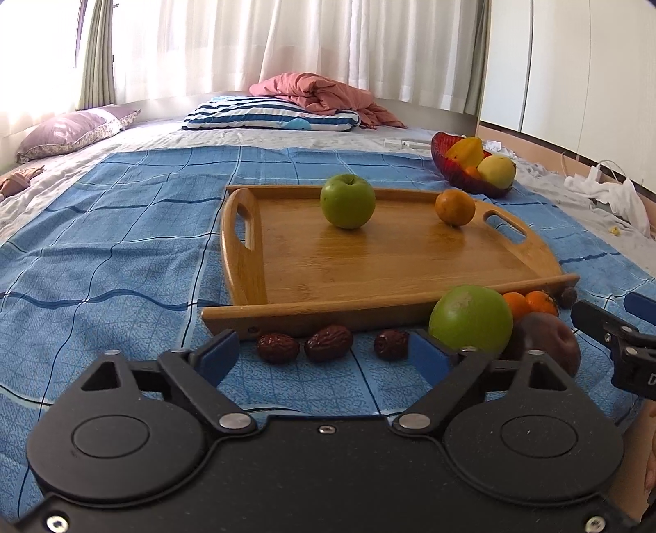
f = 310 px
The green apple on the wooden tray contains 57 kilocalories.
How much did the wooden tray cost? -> I can't tell what the tray cost from the photo.
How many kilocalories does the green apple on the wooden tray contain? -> The green apple on the wooden tray contains 57 kilocalories.
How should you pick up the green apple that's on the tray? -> Close the gripper gently around its sides so that it doesn't bruise or roll away.
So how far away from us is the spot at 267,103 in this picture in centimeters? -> 111cm
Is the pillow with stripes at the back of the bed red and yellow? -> No, it's blue and white.
